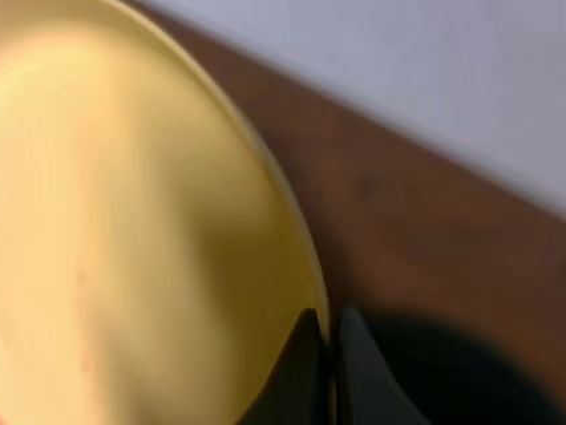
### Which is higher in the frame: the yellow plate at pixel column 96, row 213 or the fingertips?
In the frame, the yellow plate at pixel column 96, row 213 appears higher than the fingertips.

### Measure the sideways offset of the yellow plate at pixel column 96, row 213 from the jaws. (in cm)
My estimate is 6.4 centimeters to the left.

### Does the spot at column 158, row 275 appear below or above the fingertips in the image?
In the image, the spot at column 158, row 275 is above the fingertips.

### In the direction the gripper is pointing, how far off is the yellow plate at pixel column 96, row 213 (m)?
0.036 meters in the pointing direction.

